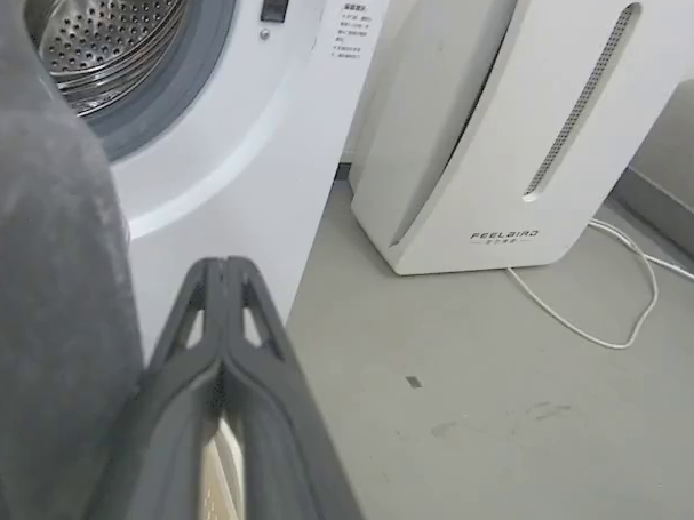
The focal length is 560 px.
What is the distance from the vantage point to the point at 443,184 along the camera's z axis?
91.4 cm

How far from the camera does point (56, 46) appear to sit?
71.0cm

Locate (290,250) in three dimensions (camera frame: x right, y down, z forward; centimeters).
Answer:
(-6.4, -0.9, 62.4)

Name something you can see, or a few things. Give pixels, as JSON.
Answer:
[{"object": "white cable", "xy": [609, 346]}]

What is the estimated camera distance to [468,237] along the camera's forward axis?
40.11 inches

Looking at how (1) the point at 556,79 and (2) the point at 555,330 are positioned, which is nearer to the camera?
(1) the point at 556,79

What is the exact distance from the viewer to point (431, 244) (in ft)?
3.27

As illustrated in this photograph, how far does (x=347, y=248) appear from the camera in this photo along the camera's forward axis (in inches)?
42.06

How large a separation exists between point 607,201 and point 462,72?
851 mm

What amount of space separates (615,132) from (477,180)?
0.773 feet

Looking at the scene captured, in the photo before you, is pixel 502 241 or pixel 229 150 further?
pixel 502 241

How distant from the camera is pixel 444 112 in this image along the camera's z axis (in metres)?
0.88

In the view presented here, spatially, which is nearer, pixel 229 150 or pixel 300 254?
pixel 229 150

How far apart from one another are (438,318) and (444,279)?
114 millimetres

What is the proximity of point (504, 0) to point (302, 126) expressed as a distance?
15.86 inches

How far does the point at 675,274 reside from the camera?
131.1cm

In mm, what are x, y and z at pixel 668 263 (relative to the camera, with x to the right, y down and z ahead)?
(680, 6, 1333)

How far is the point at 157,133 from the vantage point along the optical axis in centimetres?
48.3
